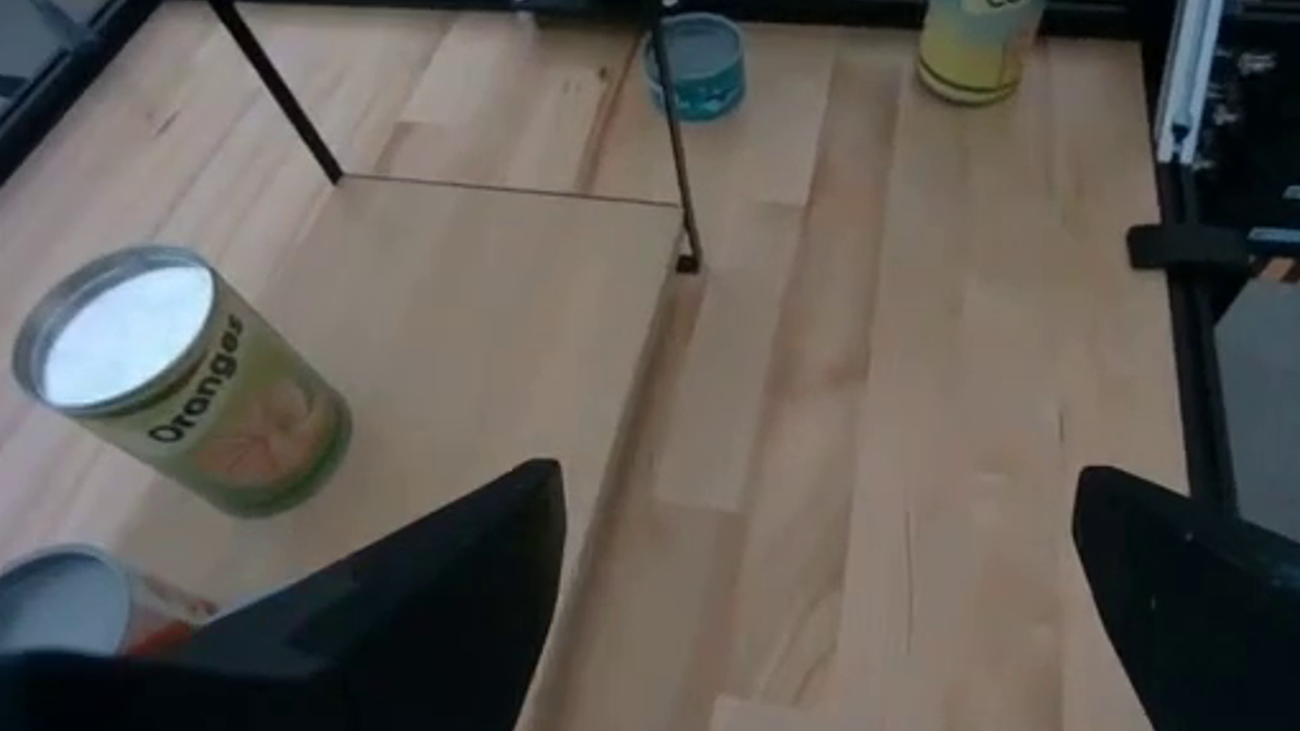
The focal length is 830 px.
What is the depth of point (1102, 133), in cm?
50.6
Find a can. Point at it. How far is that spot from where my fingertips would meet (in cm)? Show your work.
Where the fingertips would meet: pixel (840, 512), depth ≈ 11.0 cm
Can: pixel (154, 357), depth ≈ 27.4 cm
Ahead = object depth − fingertip depth = 27.4 − 11.0 = 16.4 cm
Right of the fingertips ≈ -21.4 cm
Down from the fingertips ≈ -2.2 cm
Total distance = √(ahead² + right² + down²) = √(16.4² + (-21.4)² + (-2.2)²) = 27.1 cm
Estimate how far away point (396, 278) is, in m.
0.41
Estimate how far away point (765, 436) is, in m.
0.41
